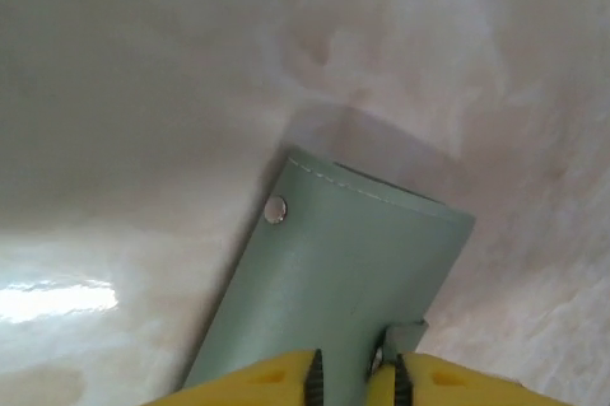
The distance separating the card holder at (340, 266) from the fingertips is 3.9 cm.
